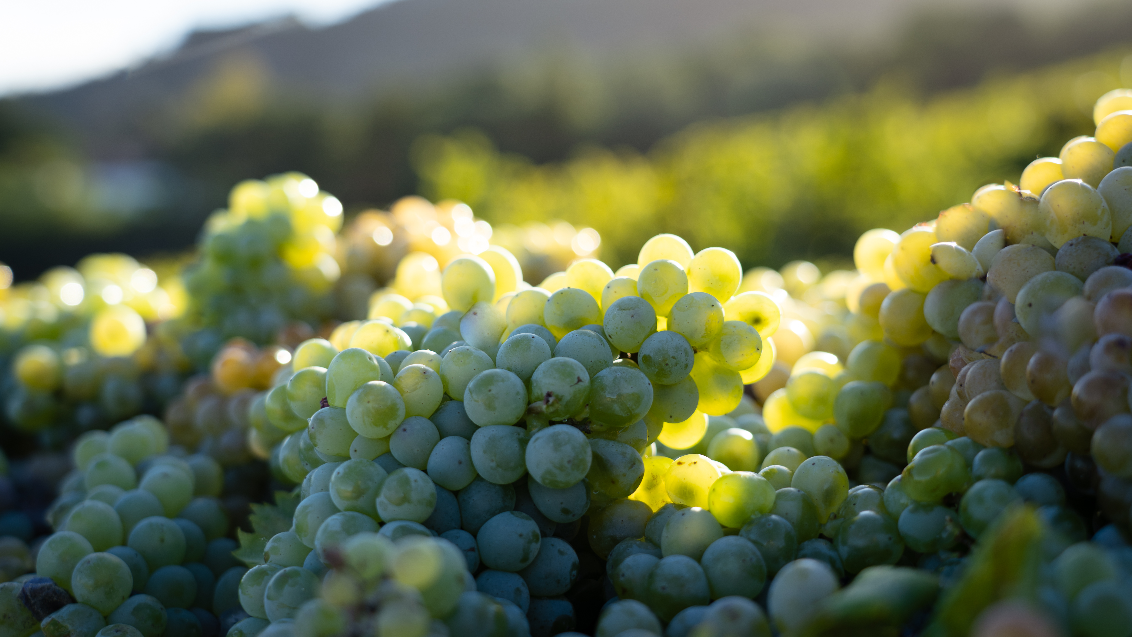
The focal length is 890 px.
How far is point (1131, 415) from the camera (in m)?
0.171
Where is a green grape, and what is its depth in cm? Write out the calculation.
Pixel: (739, 498)
Edges: (707, 507), (773, 489)
Size in the image = sqrt((773 - 707)^2 + (507 - 489)^2) = 68 px
Actual size ≈ 1.6 cm
Distance = focal length * actual size / size in the image = 890 * 1.6 / 68 = 20.9 cm
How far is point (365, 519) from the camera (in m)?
0.196
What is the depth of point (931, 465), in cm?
19.8
